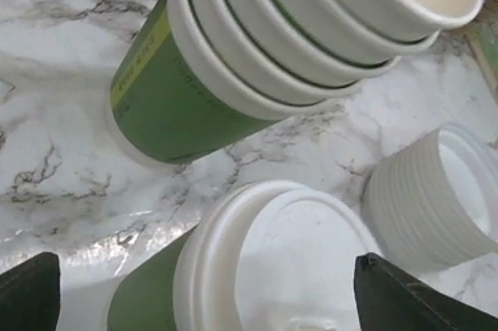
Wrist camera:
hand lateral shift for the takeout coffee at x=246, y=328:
right by 1.1 centimeters
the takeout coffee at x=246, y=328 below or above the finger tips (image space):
below
